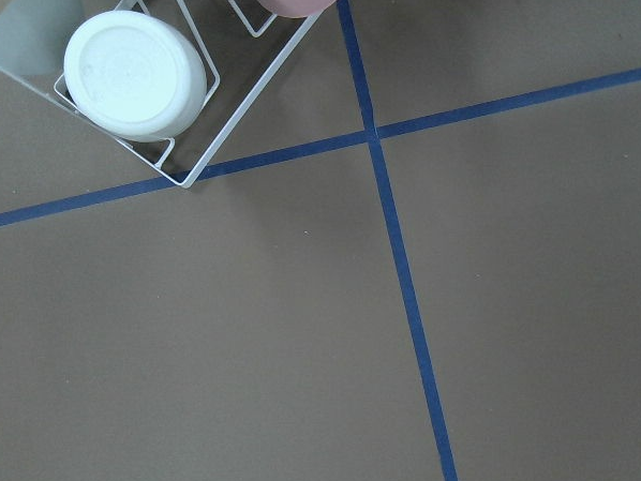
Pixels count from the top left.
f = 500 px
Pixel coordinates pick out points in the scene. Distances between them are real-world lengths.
- point-to-point distance pixel (162,393)–pixel (215,304): 3.2 inches
- point-to-point distance pixel (630,40)–pixel (583,410): 11.4 inches
- point-to-point distance pixel (42,375)–pixel (300,454): 8.4 inches
- distance camera to pixel (42,375): 15.6 inches
- distance from camera to pixel (162,393): 15.4 inches
- pixel (215,304) range from camera: 15.4 inches
- estimated depth of pixel (583,410): 14.6 inches
